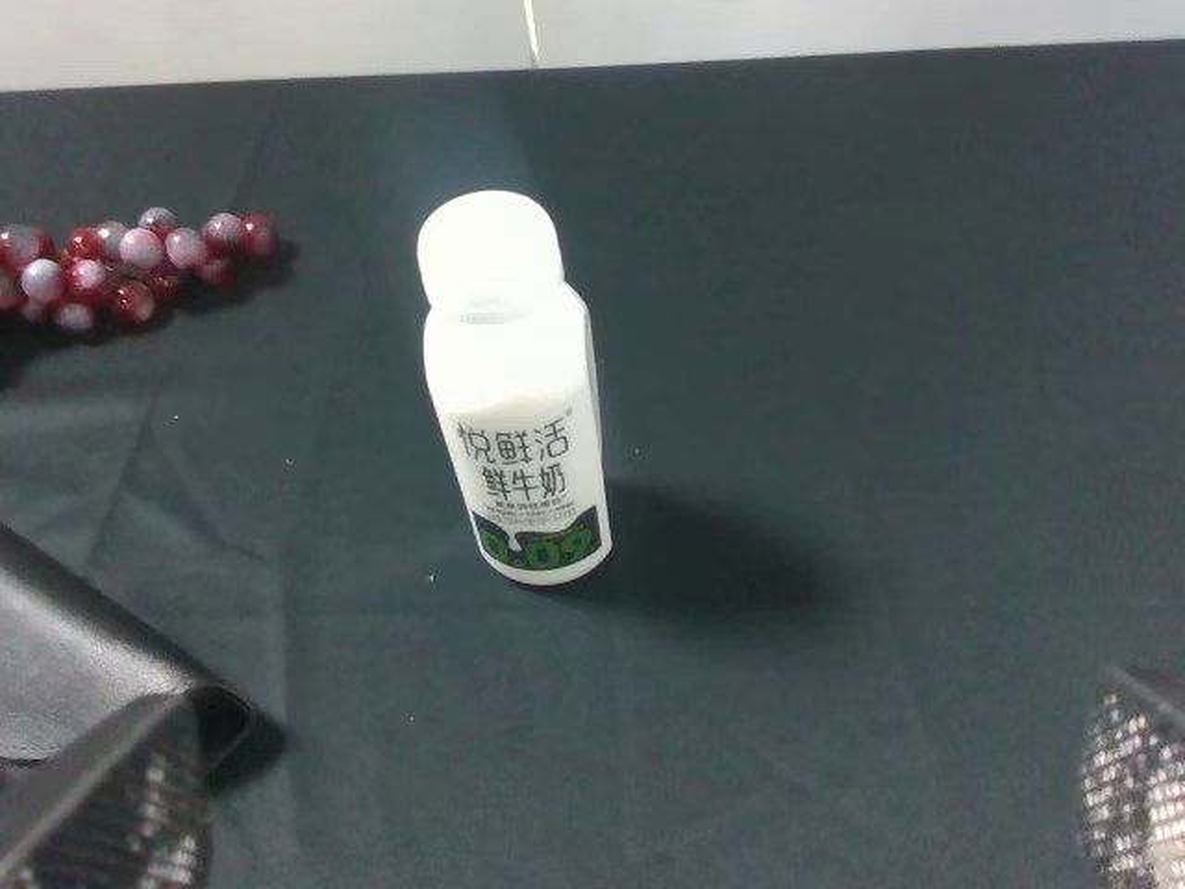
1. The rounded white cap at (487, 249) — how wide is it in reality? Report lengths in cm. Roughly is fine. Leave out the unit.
4
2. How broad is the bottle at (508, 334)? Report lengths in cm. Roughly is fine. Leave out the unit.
5
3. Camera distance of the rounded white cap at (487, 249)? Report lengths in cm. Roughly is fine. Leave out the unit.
33
